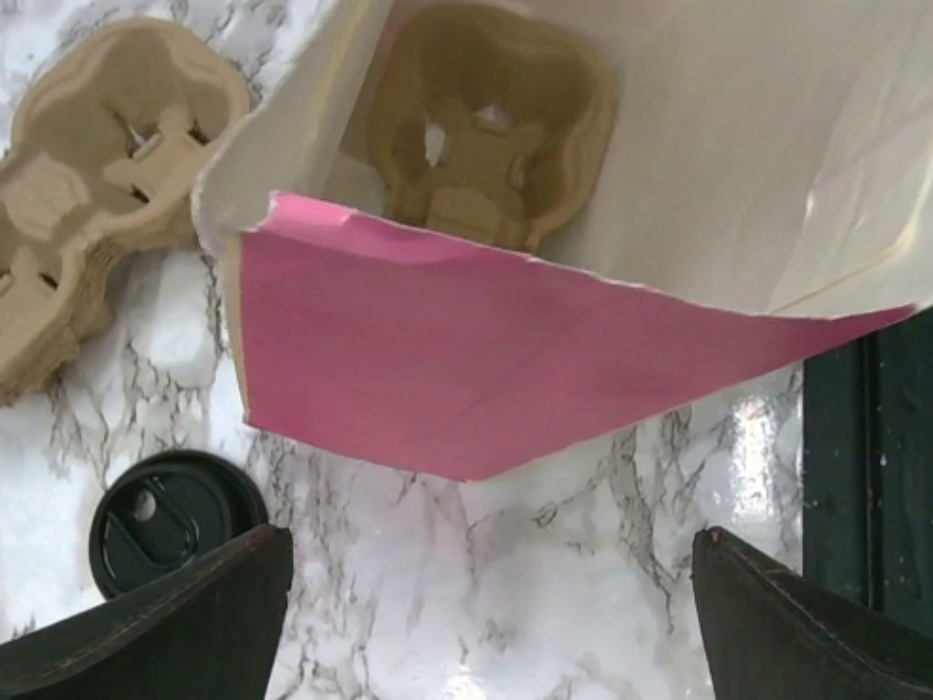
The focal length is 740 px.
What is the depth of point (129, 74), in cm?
37.9
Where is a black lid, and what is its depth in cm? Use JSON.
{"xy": [178, 506], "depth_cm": 35.9}
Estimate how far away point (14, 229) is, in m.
0.379
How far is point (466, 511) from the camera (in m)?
0.366
